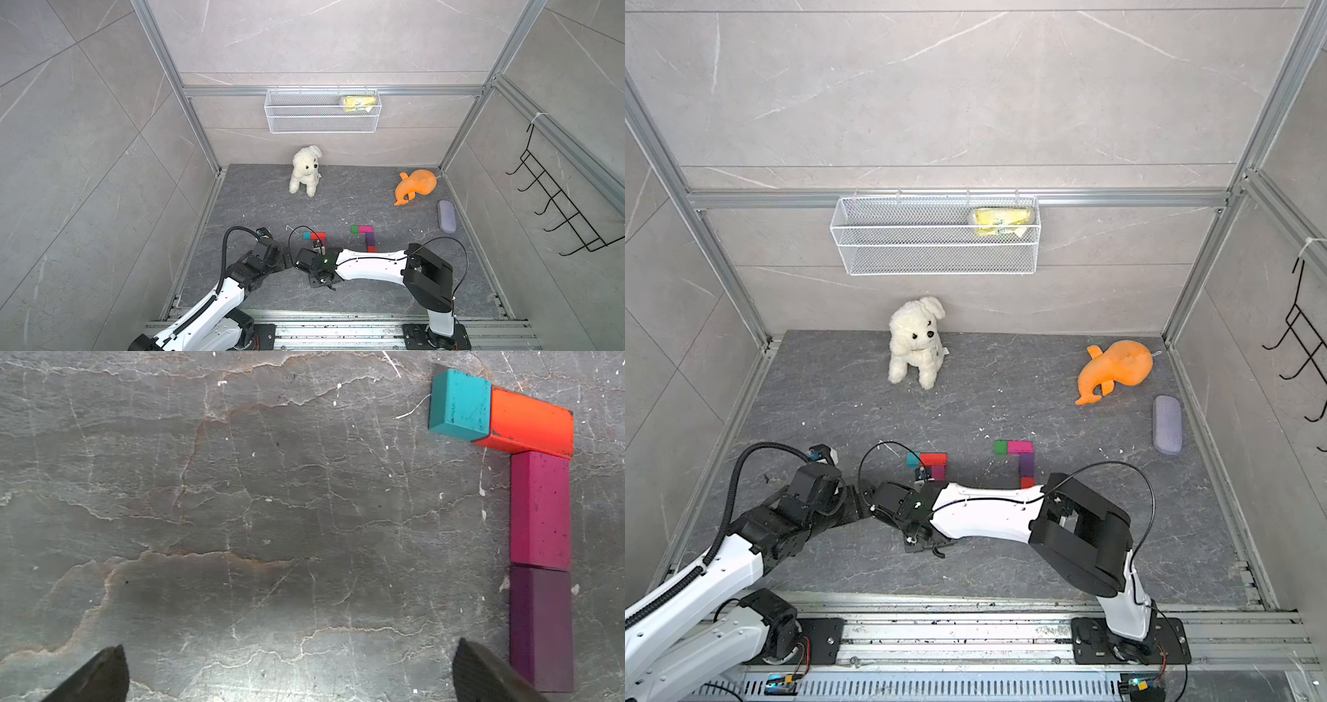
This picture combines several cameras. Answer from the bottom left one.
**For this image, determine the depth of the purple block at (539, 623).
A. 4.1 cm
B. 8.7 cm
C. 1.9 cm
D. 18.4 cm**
D

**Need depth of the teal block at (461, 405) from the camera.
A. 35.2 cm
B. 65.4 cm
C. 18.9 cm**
C

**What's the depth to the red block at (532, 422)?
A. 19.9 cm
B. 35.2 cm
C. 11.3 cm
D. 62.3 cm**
A

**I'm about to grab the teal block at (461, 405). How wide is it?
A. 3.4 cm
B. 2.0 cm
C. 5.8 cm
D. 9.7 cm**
A

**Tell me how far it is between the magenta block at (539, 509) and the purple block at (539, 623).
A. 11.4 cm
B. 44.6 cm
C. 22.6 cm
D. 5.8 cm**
D

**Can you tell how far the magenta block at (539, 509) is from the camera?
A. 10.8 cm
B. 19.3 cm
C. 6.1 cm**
B

